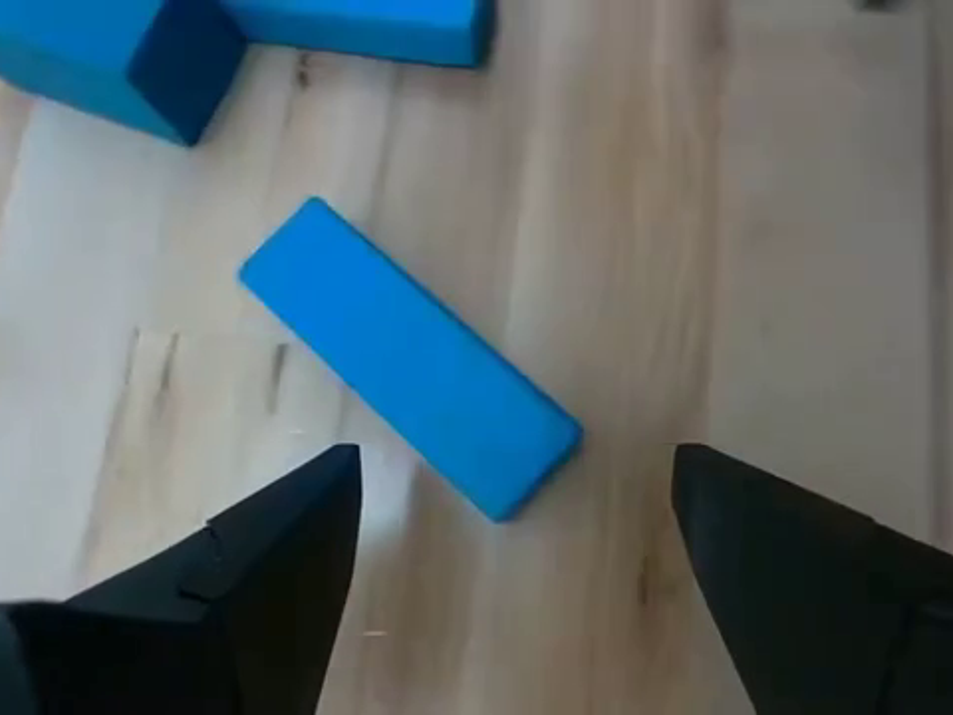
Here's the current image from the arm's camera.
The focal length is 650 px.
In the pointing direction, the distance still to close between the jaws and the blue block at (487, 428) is 1.7 cm.
